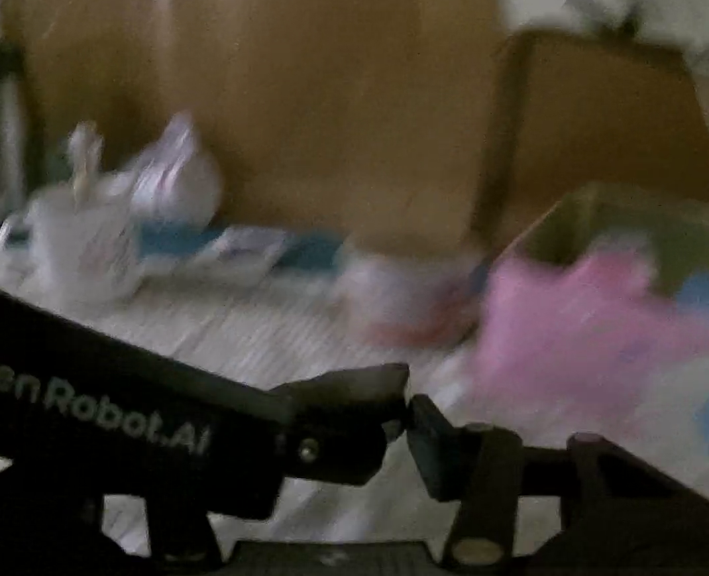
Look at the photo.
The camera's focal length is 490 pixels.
Euclidean the mug at pixel [79, 254]–the spot at pixel [348, 571]:
0.322 m
depth excess of the mug at pixel [79, 254] over the spot at pixel [348, 571]:
0.252 m
the spot at pixel [564, 109] distance from the spot at pixel [466, 200]:
0.160 m
nearer the camera, the spot at pixel [392, 301] or the spot at pixel [466, 200]:
The spot at pixel [392, 301]
